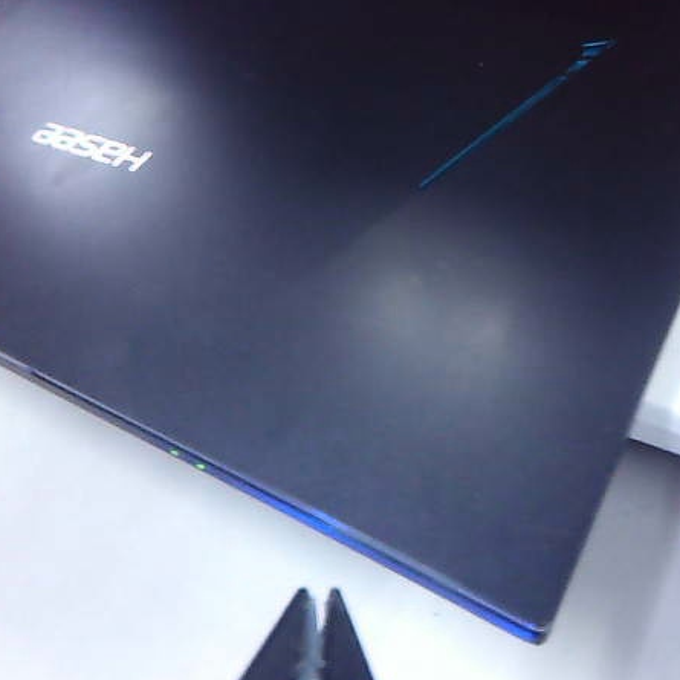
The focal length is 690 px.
sideways and up-down end effector shift to the silver Hasee logo at pixel (78, 142) (centimetres) = left 9 and up 1
remaining gripper advance to the silver Hasee logo at pixel (78, 142) (centimetres) = 16
